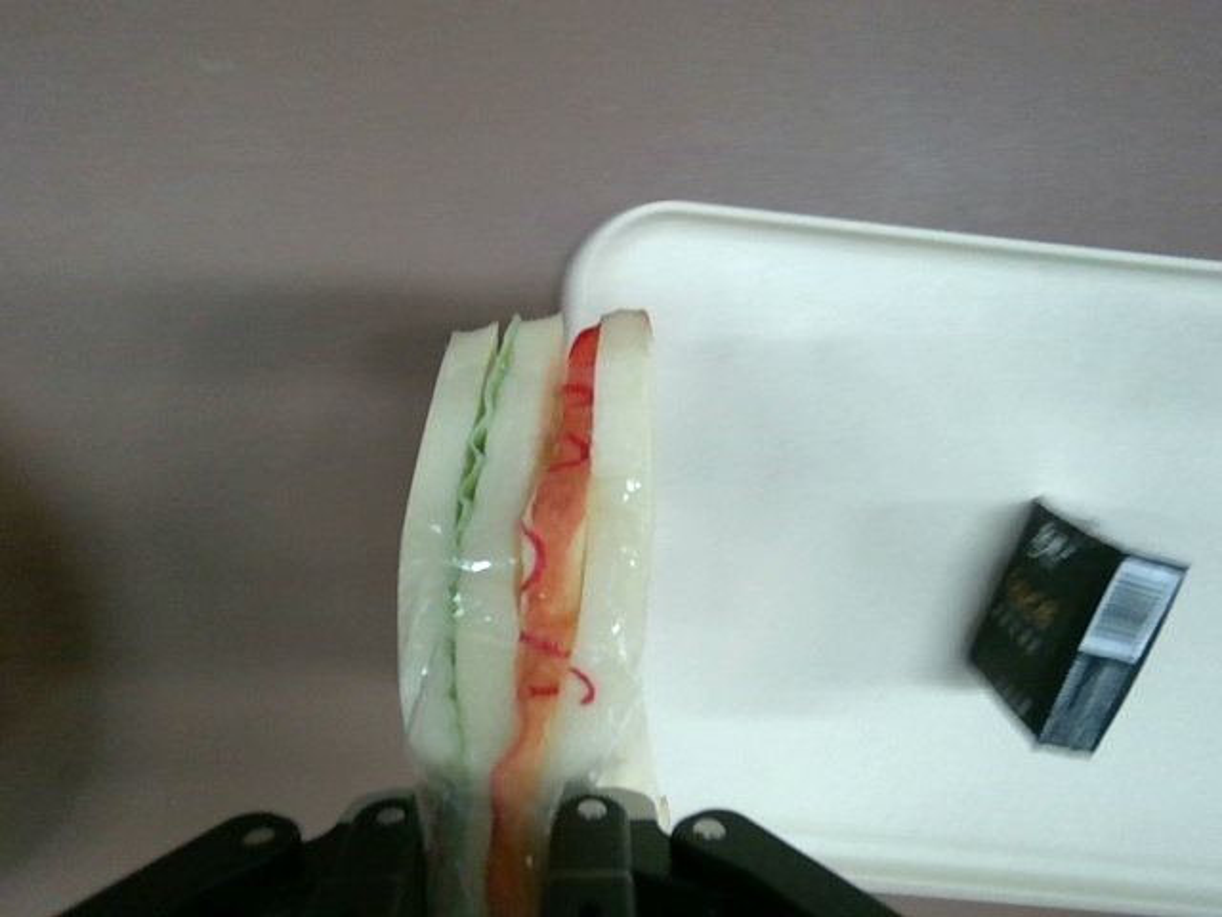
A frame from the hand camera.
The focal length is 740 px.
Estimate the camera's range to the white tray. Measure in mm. 274mm
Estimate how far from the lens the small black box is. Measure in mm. 247mm
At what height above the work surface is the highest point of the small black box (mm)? 53mm
